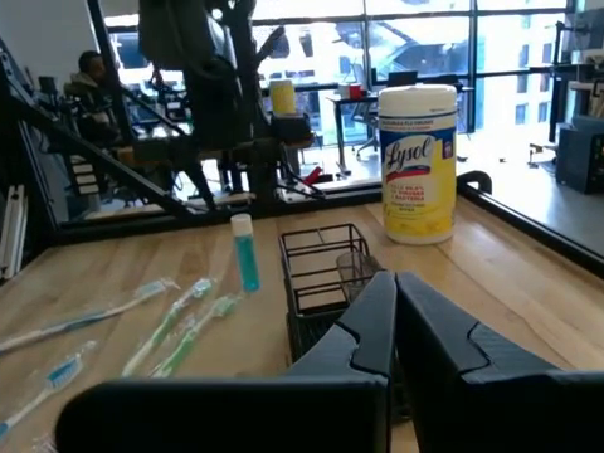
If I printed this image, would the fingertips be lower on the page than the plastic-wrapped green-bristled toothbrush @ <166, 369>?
no
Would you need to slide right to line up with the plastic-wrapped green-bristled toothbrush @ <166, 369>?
no
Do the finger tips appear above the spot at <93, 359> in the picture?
yes
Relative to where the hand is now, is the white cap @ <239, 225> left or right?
left
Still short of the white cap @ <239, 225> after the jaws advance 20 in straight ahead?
no
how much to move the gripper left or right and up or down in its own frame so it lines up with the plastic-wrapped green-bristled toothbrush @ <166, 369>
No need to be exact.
left by 7 in / down by 8 in
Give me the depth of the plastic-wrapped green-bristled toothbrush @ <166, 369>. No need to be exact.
about 14 in
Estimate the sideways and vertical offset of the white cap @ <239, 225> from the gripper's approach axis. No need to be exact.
left by 6 in / down by 4 in
